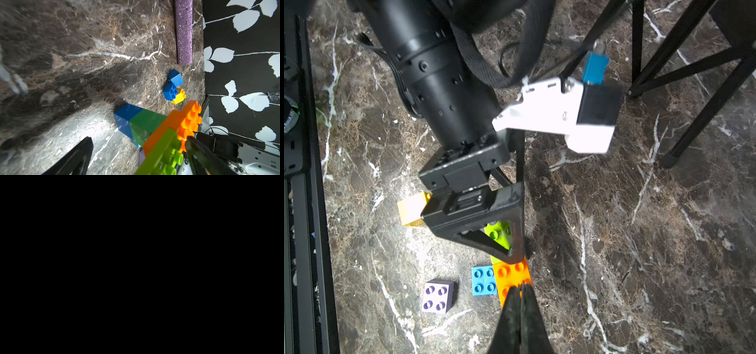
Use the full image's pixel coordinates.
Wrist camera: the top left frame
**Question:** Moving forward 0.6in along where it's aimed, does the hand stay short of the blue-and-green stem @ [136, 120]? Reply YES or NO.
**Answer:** YES

